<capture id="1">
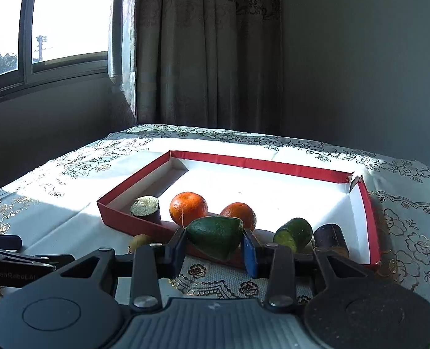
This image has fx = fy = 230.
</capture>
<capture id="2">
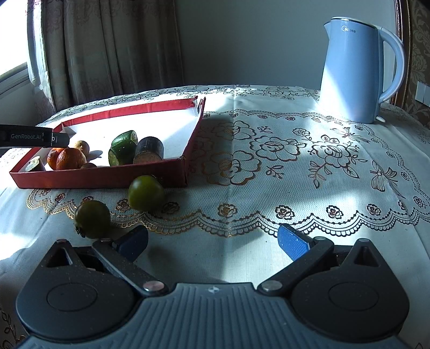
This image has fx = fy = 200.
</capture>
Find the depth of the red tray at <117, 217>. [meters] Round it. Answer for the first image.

0.25 metres

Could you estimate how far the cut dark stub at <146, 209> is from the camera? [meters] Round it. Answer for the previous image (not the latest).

0.25 metres

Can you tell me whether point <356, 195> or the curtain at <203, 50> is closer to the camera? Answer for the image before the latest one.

point <356, 195>

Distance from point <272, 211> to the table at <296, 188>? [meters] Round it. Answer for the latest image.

0.04 metres

